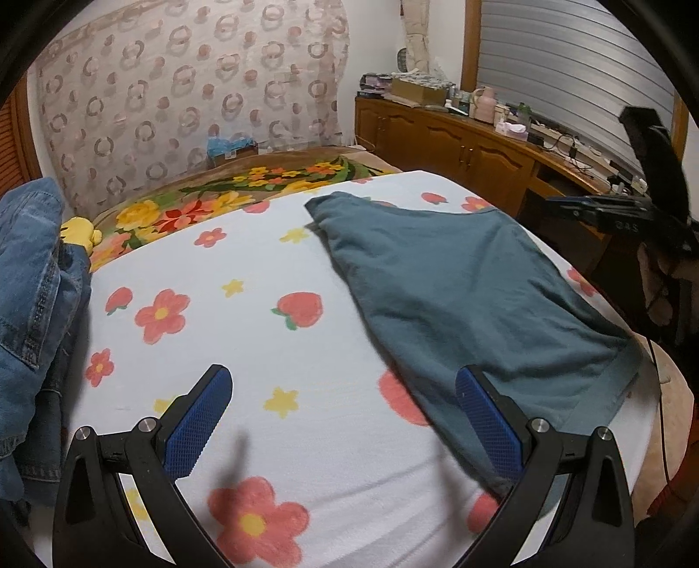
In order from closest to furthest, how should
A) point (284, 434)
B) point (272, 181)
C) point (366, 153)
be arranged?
point (284, 434) → point (272, 181) → point (366, 153)

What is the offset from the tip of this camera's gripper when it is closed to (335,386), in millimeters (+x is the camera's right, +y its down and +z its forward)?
(-3, 19, 21)

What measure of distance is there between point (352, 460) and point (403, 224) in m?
0.205

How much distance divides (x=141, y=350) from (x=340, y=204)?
0.696 ft

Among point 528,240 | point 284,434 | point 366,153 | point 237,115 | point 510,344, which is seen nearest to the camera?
point 284,434

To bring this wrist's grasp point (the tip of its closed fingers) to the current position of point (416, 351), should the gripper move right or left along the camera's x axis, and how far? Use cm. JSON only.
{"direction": "right", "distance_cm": 4.5}

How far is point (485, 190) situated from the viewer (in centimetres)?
114.3

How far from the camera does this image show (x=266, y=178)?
0.996 meters

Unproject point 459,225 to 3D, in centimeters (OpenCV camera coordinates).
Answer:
(12.4, -7.4, 26.0)

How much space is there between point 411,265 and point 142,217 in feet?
3.464

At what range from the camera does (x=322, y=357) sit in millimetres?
166

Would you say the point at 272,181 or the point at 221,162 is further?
the point at 221,162

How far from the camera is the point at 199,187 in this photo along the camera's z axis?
3.165ft

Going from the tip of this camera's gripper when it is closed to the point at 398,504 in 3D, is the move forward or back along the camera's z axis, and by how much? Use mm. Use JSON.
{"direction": "back", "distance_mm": 27}

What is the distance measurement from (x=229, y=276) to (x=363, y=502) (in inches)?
7.61

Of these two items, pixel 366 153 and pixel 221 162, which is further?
pixel 221 162

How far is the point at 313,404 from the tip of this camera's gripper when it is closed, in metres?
0.034

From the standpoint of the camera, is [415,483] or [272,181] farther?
[272,181]

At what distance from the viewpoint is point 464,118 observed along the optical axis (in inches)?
46.27

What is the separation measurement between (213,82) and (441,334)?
6.229 ft

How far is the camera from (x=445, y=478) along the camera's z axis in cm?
11.1

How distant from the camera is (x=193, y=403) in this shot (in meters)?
0.076

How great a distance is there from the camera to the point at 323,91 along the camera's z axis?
150.3 centimetres

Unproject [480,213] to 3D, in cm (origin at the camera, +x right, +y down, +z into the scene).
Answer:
(16.5, -9.8, 28.1)

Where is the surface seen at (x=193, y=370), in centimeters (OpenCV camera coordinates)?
(-9.8, 5.0, 15.4)

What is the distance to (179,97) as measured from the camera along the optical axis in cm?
111.0

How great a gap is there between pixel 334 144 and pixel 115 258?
1700 mm
